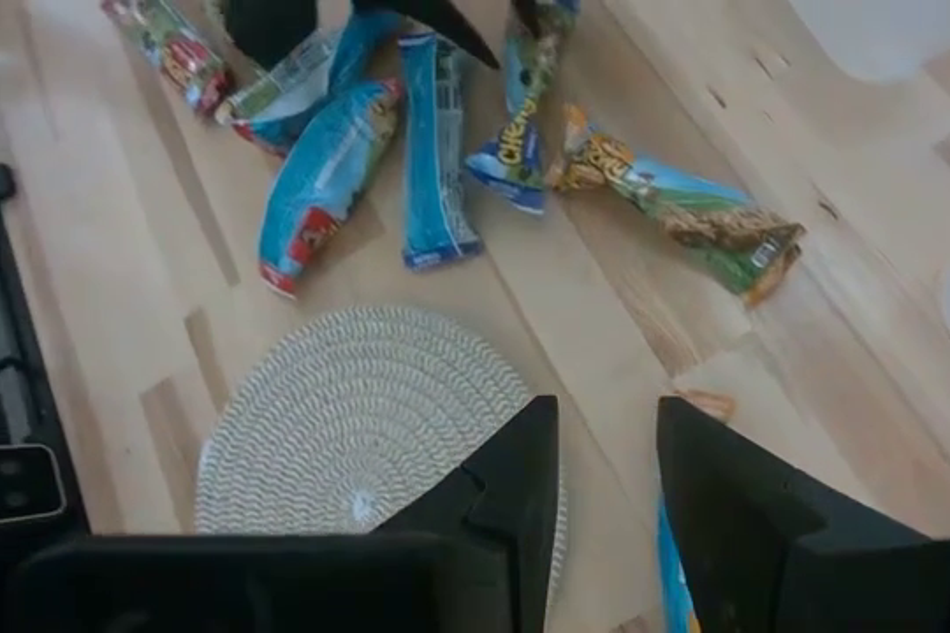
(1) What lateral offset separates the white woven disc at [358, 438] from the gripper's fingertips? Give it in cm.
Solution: Around 10.9 cm left.
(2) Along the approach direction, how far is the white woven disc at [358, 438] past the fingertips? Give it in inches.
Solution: Around 5.9 in forward.
